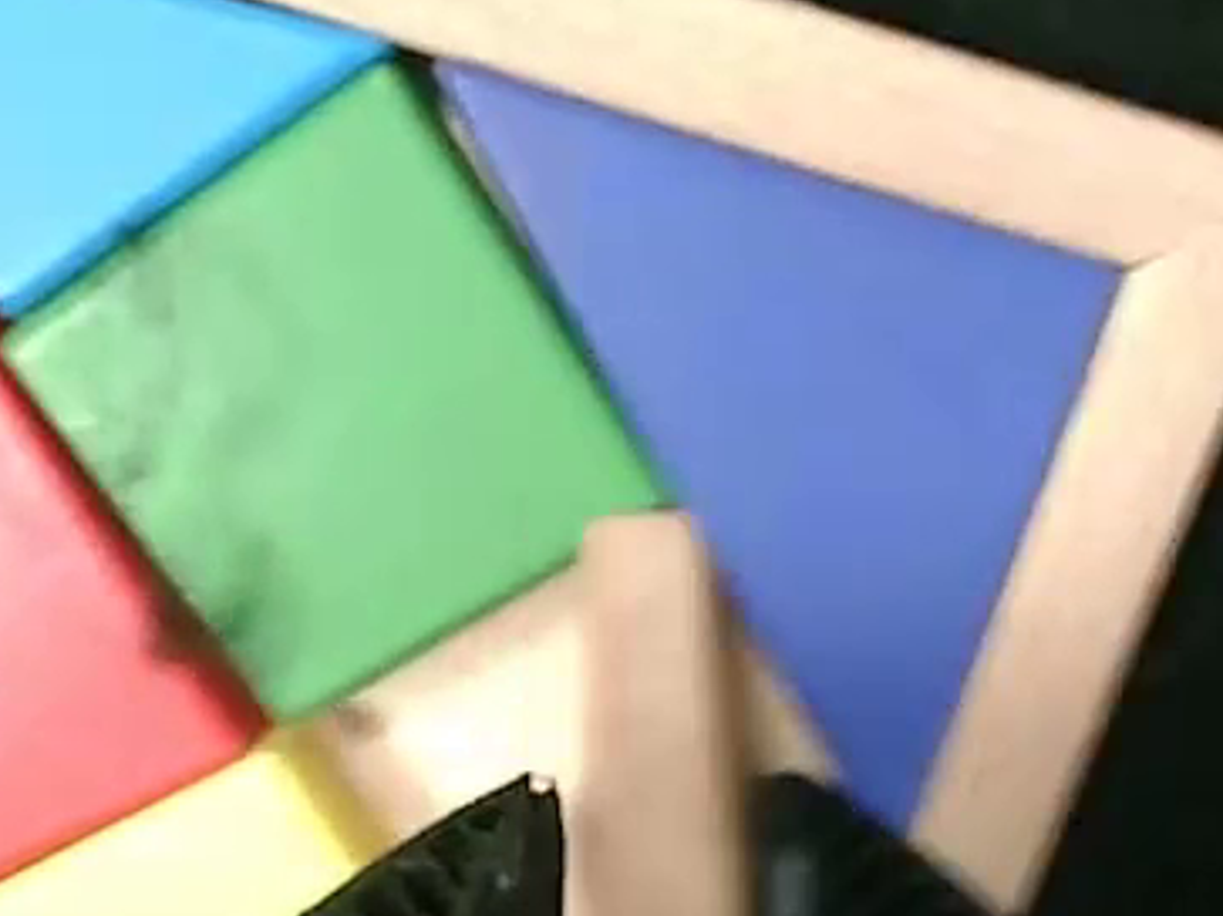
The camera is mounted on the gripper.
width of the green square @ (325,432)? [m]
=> About 0.038m.
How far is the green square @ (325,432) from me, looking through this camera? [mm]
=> About 117mm.
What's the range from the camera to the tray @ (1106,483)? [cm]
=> About 11.5cm.
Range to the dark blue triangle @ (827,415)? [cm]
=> About 11.5cm.
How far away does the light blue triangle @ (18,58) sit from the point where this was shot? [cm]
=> About 11.0cm.
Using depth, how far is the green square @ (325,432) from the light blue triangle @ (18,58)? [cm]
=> About 3.4cm.
